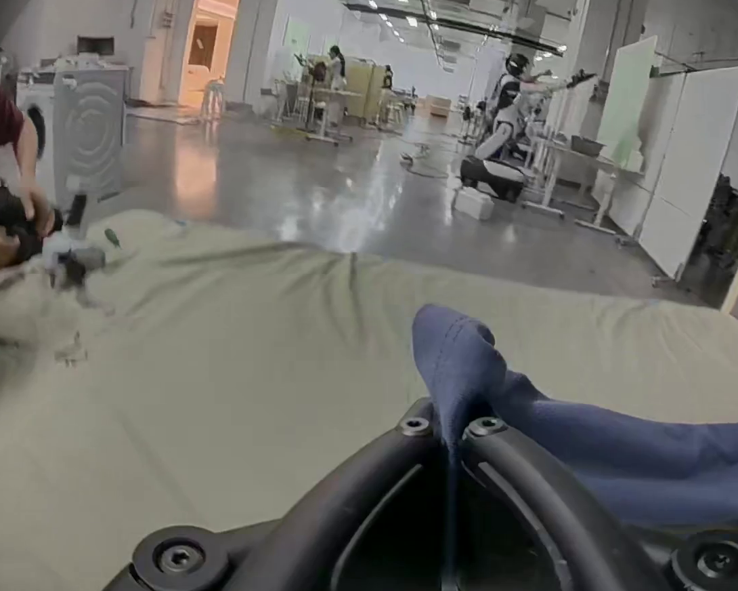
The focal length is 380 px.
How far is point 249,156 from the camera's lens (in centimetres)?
382.1

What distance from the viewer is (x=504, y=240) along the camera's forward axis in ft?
8.91

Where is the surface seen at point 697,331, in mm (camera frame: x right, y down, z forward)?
(883, 141, 795)

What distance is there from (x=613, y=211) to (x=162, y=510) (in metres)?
4.50

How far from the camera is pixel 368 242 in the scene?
232.4cm

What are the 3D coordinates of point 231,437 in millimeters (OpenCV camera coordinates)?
(-176, 179, 455)

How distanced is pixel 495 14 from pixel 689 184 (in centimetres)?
567.2

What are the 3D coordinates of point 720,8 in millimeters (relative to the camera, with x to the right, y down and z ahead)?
(5989, -4908, 3368)

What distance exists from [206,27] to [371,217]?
593.8 centimetres

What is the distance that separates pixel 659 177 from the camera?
8.654 feet

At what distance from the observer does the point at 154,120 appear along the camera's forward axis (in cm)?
482.1

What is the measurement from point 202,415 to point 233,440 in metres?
0.06

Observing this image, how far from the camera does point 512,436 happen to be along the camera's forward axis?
0.08 meters

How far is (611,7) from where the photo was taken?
377.2 centimetres

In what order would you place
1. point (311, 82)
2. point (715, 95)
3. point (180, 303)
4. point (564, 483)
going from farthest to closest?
point (311, 82) → point (715, 95) → point (180, 303) → point (564, 483)

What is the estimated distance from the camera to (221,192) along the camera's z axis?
9.026ft

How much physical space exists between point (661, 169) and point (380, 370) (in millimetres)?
3465

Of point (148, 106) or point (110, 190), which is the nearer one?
point (110, 190)

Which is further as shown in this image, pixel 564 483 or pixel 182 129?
pixel 182 129

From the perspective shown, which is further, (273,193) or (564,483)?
(273,193)

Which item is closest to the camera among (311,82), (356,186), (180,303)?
(180,303)

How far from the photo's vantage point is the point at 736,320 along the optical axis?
2.782 ft

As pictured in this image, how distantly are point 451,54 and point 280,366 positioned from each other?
23.189 ft
